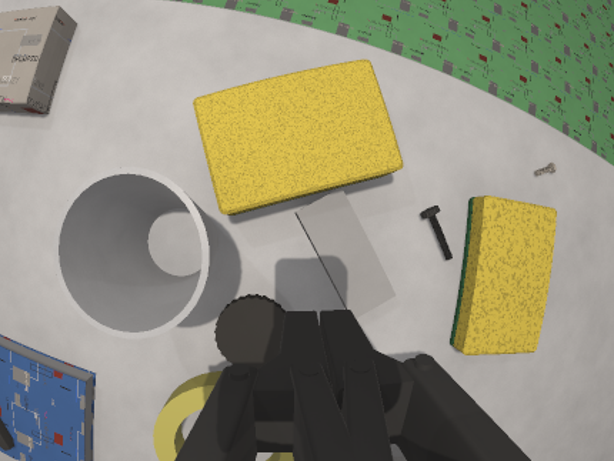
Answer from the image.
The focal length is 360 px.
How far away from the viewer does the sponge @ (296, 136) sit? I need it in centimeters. ~20.3 centimetres
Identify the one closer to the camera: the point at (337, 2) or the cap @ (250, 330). The cap @ (250, 330)
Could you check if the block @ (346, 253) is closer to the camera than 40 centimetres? Yes
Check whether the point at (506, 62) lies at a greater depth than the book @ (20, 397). Yes
